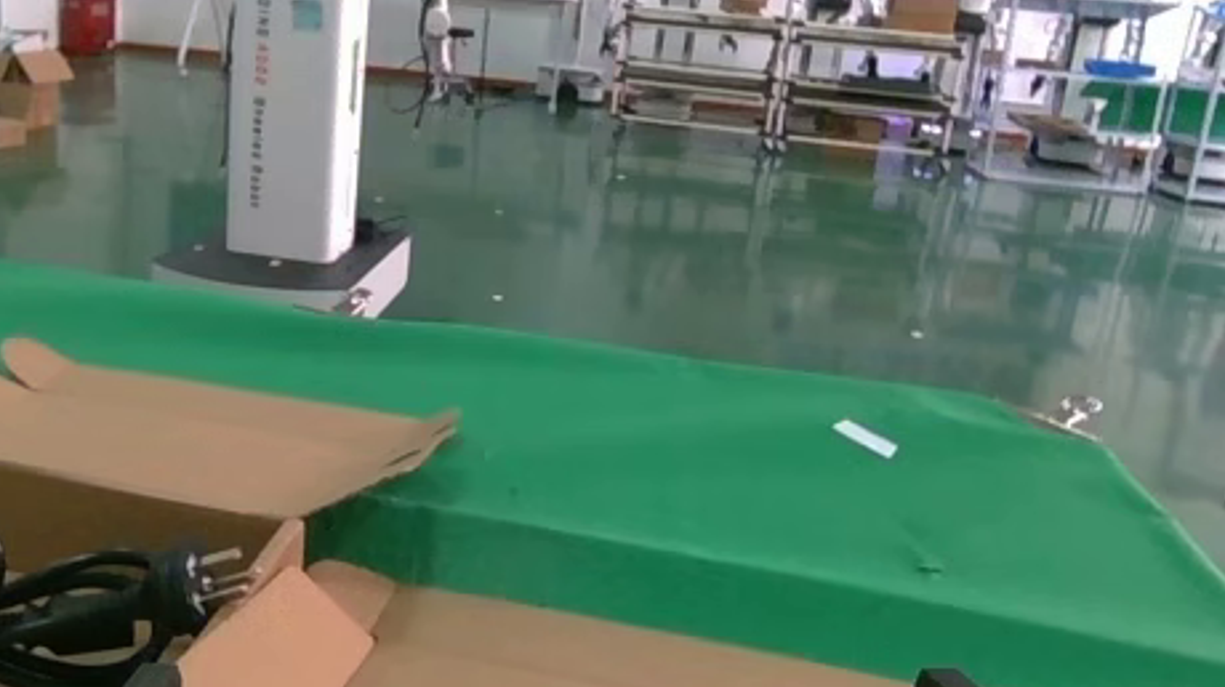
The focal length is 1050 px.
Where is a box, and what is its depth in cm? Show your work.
Location: (917, 11)
Opposite edges: (886, 7), (955, 16)
Size in the image = sqrt((955 - 886)^2 + (16 - 7)^2) = 70 px
Real size ≈ 35.9 cm
Depth = focal length * real size / size in the image = 1050 * 35.9 / 70 = 538.5 cm
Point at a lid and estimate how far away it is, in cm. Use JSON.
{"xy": [163, 438], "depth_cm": 57.3}
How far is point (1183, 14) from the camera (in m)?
5.491
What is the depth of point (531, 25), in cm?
647.8
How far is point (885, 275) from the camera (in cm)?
383.6
